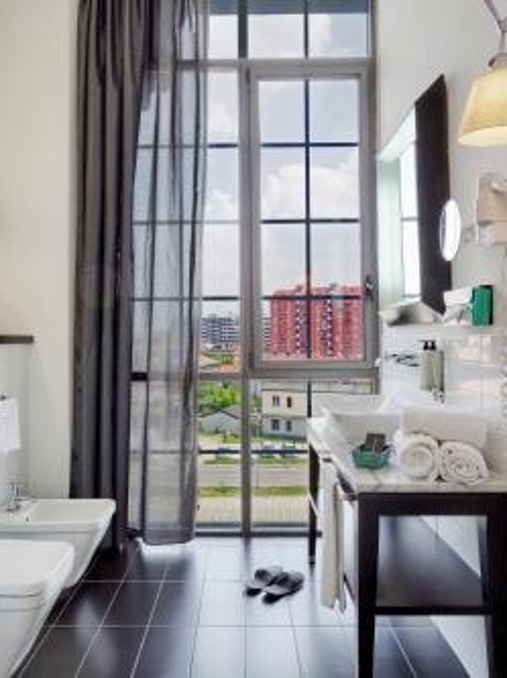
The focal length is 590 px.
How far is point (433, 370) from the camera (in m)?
2.28
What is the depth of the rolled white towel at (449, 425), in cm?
182.5
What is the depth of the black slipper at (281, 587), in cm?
273.8
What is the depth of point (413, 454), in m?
1.76
